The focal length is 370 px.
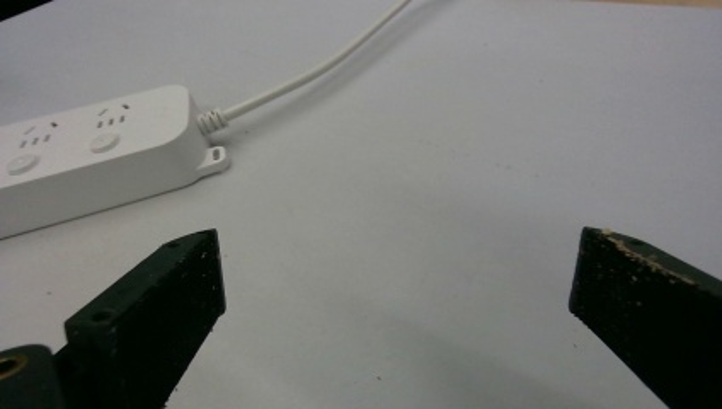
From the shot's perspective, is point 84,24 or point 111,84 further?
point 84,24

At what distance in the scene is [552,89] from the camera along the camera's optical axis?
23.9 cm

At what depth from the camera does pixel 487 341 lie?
0.140 meters

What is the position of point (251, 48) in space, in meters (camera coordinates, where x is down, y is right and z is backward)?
(-0.138, -0.097, -0.326)

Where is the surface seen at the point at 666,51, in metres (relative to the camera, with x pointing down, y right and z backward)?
(-0.106, 0.213, -0.255)

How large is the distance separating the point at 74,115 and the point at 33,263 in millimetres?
92

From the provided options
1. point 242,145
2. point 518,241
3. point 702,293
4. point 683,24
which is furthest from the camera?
point 683,24

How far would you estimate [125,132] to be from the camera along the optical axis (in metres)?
0.205

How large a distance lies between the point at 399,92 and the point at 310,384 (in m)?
0.192

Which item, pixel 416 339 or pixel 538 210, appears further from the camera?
pixel 538 210

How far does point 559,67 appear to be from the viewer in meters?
0.257

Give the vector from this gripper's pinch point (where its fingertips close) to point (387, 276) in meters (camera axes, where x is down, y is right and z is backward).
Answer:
(0.025, 0.003, -0.050)

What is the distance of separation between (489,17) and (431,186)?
20.9 cm

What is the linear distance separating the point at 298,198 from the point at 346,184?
27 mm

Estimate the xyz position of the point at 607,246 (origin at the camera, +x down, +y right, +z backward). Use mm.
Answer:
(9, 52, -78)

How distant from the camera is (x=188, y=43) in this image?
348 mm

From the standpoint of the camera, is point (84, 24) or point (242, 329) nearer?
point (242, 329)

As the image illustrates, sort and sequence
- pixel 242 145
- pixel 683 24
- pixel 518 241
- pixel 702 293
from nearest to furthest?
pixel 702 293 → pixel 518 241 → pixel 242 145 → pixel 683 24

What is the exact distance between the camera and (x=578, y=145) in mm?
203

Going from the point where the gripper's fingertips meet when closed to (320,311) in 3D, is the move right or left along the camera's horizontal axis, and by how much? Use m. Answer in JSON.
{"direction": "left", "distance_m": 0.025}

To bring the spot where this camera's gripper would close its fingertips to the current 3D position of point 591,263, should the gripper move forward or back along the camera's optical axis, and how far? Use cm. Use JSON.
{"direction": "back", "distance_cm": 3.0}

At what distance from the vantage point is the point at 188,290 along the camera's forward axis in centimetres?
7.6

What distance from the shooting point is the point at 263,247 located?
0.180 meters

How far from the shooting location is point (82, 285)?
176 millimetres

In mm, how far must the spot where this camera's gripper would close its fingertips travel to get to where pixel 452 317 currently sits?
59

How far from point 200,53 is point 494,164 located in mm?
277

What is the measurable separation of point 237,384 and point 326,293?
0.048m
